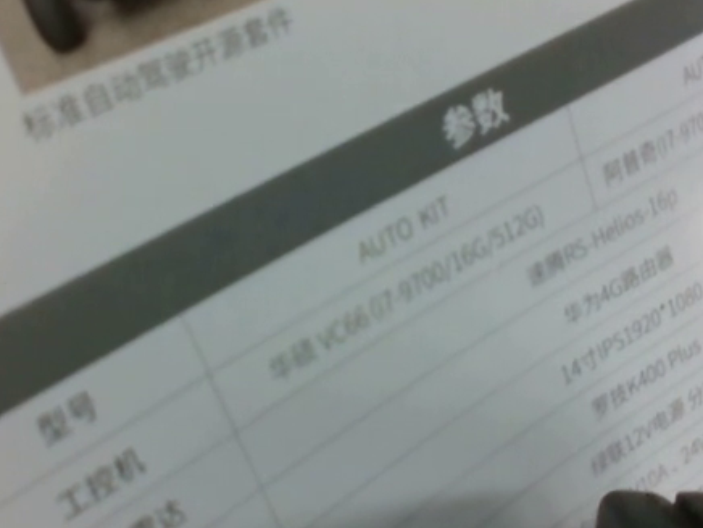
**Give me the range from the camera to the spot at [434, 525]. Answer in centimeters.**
11.9

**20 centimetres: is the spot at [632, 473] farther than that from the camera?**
No

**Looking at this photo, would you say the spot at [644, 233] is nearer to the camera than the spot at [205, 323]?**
No

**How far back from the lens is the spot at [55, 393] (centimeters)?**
9.6

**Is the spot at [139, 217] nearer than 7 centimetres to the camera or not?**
No

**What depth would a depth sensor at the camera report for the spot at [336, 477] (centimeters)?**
11.2

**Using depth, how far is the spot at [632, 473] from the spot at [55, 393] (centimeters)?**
8.2

